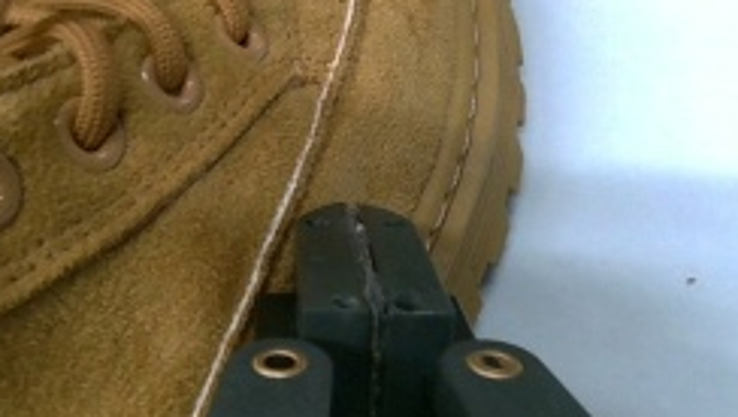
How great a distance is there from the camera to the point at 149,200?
85mm

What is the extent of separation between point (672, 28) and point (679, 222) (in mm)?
52

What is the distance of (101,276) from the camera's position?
80 mm

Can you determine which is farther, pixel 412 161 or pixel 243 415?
pixel 412 161

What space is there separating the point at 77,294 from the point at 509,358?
2.03 inches

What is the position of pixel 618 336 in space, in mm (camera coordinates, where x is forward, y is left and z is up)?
(140, -50, -26)

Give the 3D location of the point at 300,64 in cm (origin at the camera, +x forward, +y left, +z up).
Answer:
(11.1, 1.2, 2.4)

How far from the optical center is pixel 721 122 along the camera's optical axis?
15.4cm

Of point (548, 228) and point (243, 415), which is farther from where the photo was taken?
point (548, 228)

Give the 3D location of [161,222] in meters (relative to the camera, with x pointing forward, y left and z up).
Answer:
(0.086, 0.028, -0.002)

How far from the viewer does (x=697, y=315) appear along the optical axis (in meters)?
0.14

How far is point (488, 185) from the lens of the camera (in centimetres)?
13.5

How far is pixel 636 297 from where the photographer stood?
14.2 centimetres

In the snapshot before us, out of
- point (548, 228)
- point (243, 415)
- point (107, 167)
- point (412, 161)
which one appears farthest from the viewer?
point (548, 228)

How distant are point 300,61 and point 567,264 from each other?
7.7 cm

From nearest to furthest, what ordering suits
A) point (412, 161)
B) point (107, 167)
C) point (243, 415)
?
point (243, 415) → point (107, 167) → point (412, 161)

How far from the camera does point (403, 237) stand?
0.309 ft

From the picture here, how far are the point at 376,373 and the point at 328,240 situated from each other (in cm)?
2.2

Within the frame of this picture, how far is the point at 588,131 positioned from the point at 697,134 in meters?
0.02

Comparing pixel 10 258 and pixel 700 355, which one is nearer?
pixel 10 258

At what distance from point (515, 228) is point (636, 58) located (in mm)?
52

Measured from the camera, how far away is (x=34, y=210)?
74 millimetres

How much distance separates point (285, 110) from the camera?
10.5 cm
